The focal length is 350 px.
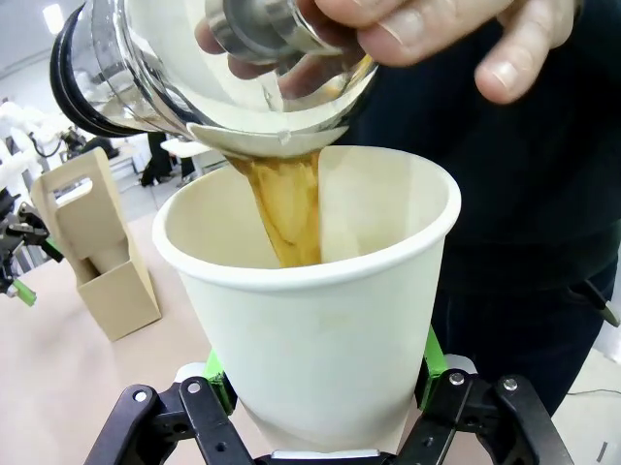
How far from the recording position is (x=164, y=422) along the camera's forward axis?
8.6 centimetres

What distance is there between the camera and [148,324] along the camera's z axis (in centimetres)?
42.6

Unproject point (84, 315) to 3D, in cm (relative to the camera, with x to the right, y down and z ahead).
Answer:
(-35.3, 11.7, 46.8)

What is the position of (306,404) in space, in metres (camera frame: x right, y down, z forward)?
(-0.001, 0.043, 0.085)

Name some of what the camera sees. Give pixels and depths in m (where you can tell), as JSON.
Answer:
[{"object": "brown drink", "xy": [292, 207]}, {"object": "jug", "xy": [195, 68]}, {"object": "lidless cup", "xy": [320, 330], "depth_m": 0.070}]

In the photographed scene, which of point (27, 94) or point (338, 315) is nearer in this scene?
point (338, 315)

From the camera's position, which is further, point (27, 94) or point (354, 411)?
point (27, 94)

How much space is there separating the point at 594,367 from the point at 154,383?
150.2 centimetres

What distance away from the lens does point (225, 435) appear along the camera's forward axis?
77 mm

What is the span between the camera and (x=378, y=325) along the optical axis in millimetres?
73

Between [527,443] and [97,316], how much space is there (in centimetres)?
45.3

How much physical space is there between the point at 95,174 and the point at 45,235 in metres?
0.12

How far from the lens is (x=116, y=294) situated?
38.8 centimetres

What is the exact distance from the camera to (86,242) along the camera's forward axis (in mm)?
432

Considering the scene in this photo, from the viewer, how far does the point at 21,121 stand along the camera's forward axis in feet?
5.07

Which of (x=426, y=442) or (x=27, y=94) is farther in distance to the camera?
(x=27, y=94)

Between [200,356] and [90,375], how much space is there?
152mm

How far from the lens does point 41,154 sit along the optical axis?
1.69 metres
